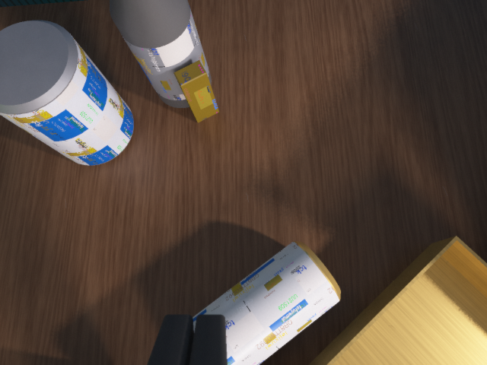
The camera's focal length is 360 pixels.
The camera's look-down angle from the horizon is 73 deg.
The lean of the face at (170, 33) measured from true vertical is 0 deg.
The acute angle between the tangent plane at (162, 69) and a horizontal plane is 90 deg.
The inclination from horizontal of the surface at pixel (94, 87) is 90 deg.
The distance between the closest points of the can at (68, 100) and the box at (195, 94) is 55 mm.
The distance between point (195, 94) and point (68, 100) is 96 mm.
